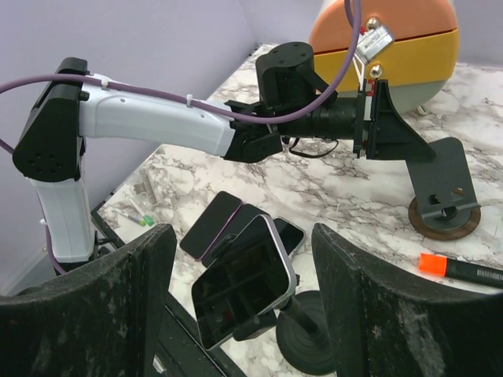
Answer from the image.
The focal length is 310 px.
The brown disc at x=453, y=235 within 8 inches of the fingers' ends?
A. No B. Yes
A
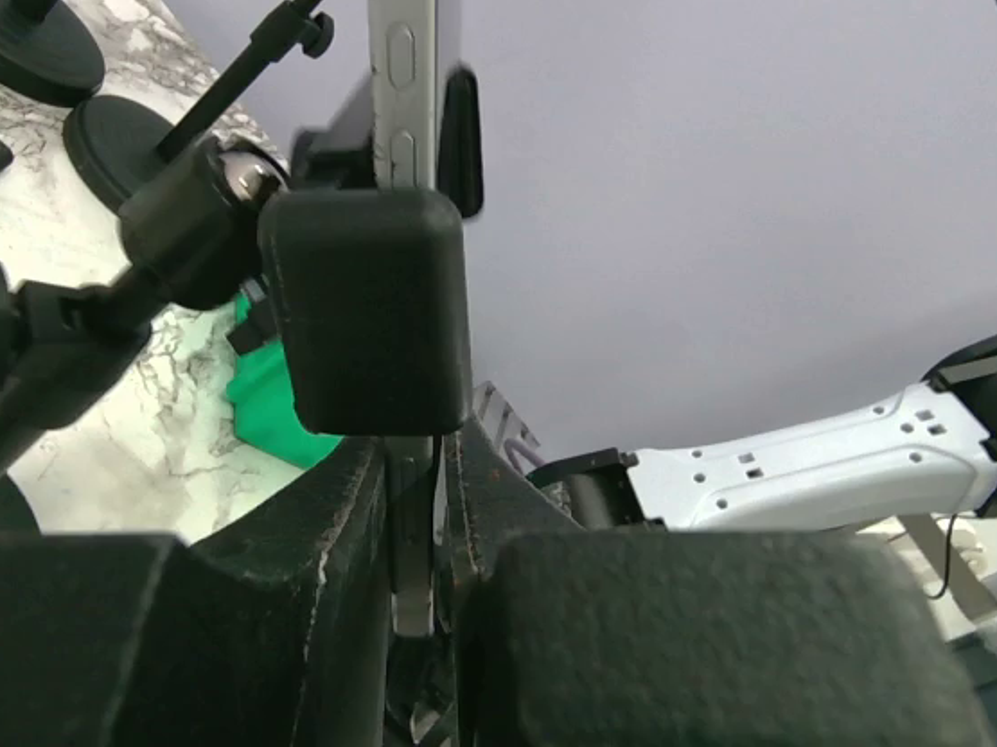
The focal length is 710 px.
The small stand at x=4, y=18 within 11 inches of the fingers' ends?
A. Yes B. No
B
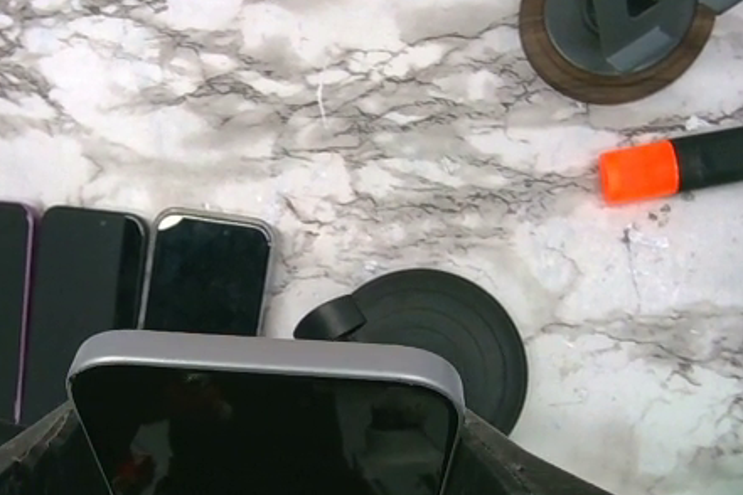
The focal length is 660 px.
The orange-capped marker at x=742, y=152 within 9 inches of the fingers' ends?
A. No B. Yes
A
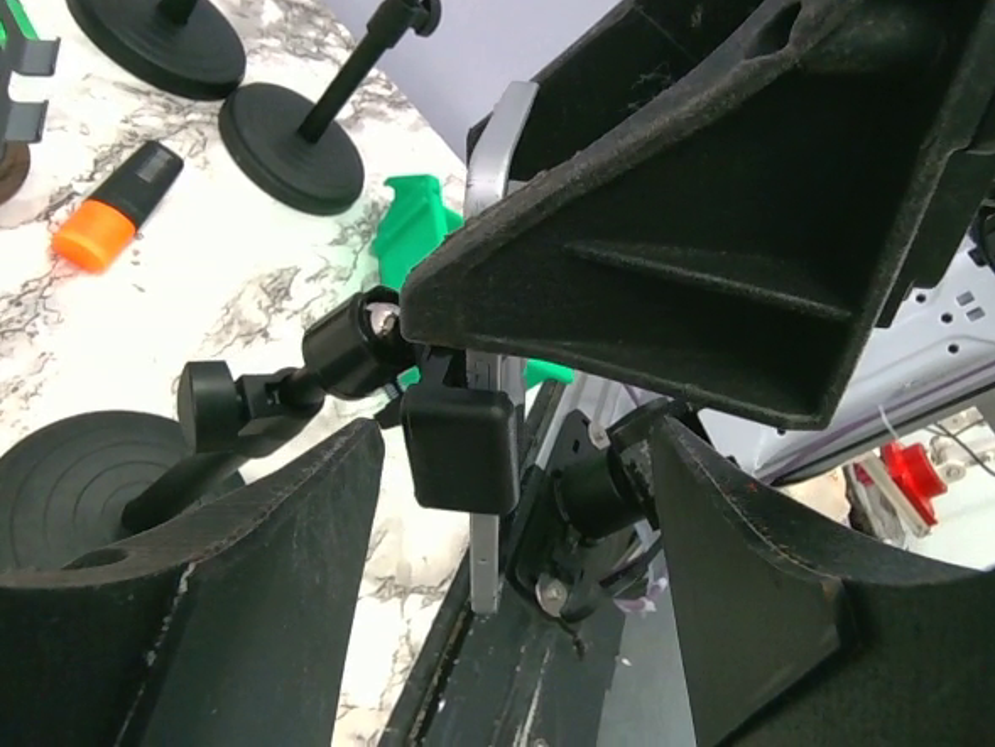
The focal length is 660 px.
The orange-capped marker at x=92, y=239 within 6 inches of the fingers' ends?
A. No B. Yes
A
